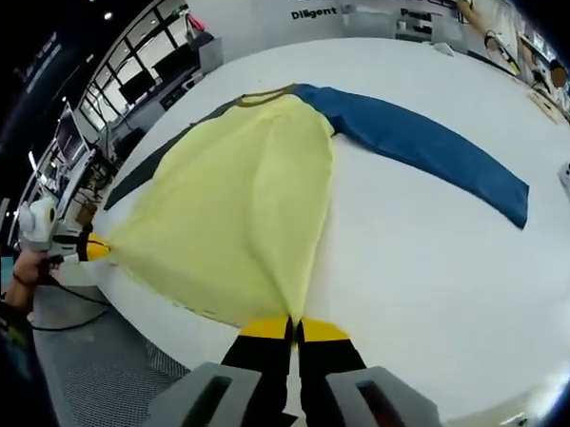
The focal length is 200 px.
(1) I'm checking: the point at (426, 296) further than 5 centimeters from the camera? (Y/N)
Solution: Y.
(2) how far is it the point at (357, 65) to the point at (426, 296)
Solution: About 51.9 centimeters.
(3) Distance of the point at (309, 90) from camera < 10 centimeters? (Y/N)
Solution: N.
(4) Need depth of the point at (319, 331) from the camera.
Solution: About 8.5 centimeters.
(5) Is the point at (142, 221) farther from the camera than the point at (394, 346)? (Y/N)
Solution: Y.
(6) Estimate the true distance between the point at (142, 221) and the point at (394, 346).
Solution: About 34.8 centimeters.
(7) Is it the point at (357, 65) or the point at (224, 275) that's closer to the camera?
Solution: The point at (224, 275).
